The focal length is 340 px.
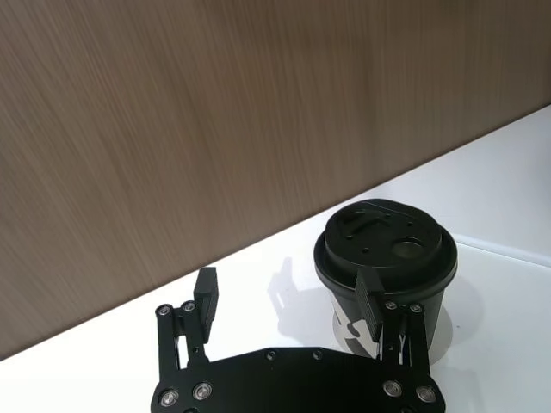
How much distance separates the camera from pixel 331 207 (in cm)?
47.1

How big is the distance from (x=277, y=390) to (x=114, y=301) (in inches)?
12.83

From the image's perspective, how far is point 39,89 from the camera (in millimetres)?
268

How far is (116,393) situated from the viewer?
0.922 ft

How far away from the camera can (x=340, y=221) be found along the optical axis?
0.746 ft

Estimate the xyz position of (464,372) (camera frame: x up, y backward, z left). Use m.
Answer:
(-0.115, -0.234, -0.132)

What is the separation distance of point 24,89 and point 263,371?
0.287 metres

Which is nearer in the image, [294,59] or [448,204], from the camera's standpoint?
[294,59]

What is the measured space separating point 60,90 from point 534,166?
0.563 m

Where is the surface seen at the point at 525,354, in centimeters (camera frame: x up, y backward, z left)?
(-10.4, -23.8, -17.8)

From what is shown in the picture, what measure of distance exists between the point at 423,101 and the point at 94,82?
1.335 feet

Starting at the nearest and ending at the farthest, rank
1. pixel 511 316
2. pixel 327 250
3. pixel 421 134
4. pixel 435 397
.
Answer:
pixel 435 397, pixel 327 250, pixel 511 316, pixel 421 134

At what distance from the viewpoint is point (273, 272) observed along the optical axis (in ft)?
1.239

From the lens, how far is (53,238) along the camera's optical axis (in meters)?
0.319

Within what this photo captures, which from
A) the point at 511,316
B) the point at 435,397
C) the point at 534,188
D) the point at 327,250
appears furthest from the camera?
the point at 534,188

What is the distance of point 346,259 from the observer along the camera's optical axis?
198 mm

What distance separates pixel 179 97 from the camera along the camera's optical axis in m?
0.322

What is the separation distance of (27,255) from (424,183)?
18.44 inches

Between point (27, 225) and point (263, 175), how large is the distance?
237mm

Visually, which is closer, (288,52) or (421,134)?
(288,52)

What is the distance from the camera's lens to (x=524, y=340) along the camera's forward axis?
0.246 m

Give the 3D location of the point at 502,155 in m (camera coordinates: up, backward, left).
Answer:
(0.079, -0.499, -0.338)

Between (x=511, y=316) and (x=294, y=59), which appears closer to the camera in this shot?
(x=511, y=316)
